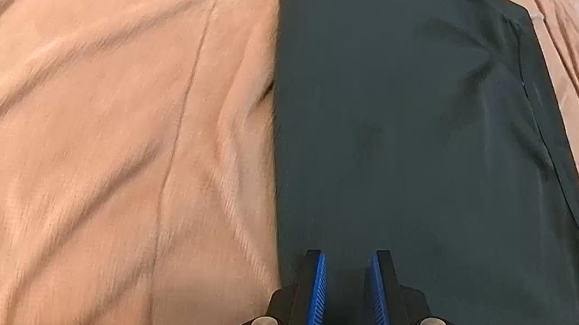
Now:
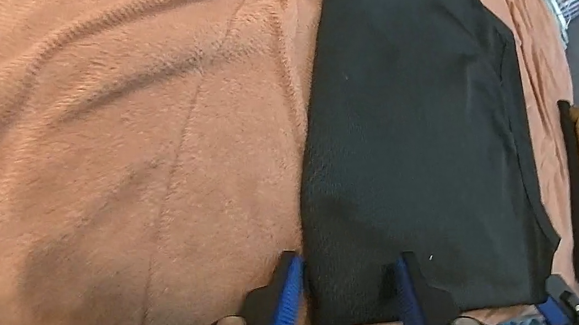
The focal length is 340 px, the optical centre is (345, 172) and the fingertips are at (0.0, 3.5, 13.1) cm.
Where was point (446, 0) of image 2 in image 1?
[437, 11]
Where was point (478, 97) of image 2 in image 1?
[499, 121]
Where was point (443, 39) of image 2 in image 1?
[440, 67]
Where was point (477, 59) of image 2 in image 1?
[490, 68]
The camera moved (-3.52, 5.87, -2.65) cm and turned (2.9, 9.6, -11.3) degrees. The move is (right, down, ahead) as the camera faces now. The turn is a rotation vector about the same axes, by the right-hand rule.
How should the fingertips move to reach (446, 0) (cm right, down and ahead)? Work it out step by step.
Match in image 1: (437, 11)
Lens distortion: too large to triangulate
Depth by eye ≈ 22.5 cm
Right of the camera ≈ 7.7 cm
Down from the camera ≈ -13.0 cm
From the fingertips = (right, down, depth) - fingertips = (7.7, -13.0, 22.5) - (0.0, 3.5, 13.1) = (7.7, -16.5, 9.4) cm
Between the fingers? no
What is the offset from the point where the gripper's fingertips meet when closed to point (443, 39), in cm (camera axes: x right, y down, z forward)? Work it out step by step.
Match in image 1: (440, 67)
Lens distortion: too large to triangulate
Depth by eye ≈ 21.0 cm
Right of the camera ≈ 6.6 cm
Down from the camera ≈ -9.0 cm
From the fingertips = (right, down, depth) - fingertips = (6.6, -9.0, 21.0) - (0.0, 3.5, 13.1) = (6.6, -12.5, 7.9) cm
Between the fingers? no
